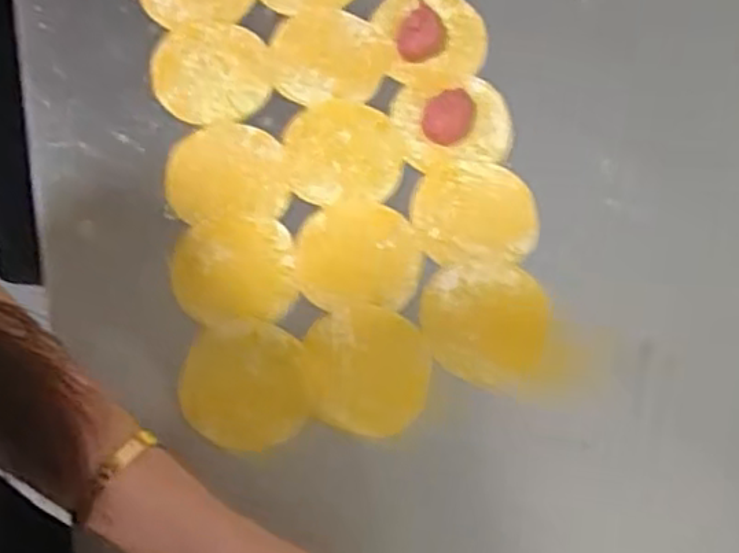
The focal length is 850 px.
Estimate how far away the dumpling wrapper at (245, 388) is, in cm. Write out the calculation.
Opposite edges: (178, 393), (309, 394)
Actual size ≈ 8.3 cm
Size in pixels = √((309 - 178)² + (394 - 393)²) = 131 px
Distance from the camera = focal length · actual size / size in pixels = 850 · 8.3 / 131 = 53.9 cm
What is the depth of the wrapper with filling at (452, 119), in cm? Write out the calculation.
Opposite edges: (391, 121), (511, 121)
Actual size ≈ 8.5 cm
Size in pixels = 511 - 391 = 120 px
Distance from the camera = focal length · actual size / size in pixels = 850 · 8.5 / 120 = 60.2 cm
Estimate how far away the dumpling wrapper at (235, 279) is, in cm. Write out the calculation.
Opposite edges: (170, 273), (294, 273)
Actual size ≈ 8.2 cm
Size in pixels = 294 - 170 = 124 px
Distance from the camera = focal length · actual size / size in pixels = 850 · 8.2 / 124 = 56.2 cm
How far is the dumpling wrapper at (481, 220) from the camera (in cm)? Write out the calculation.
Opposite edges: (409, 213), (537, 213)
Actual size ≈ 8.8 cm
Size in pixels = 537 - 409 = 128 px
Distance from the camera = focal length · actual size / size in pixels = 850 · 8.8 / 128 = 58.4 cm
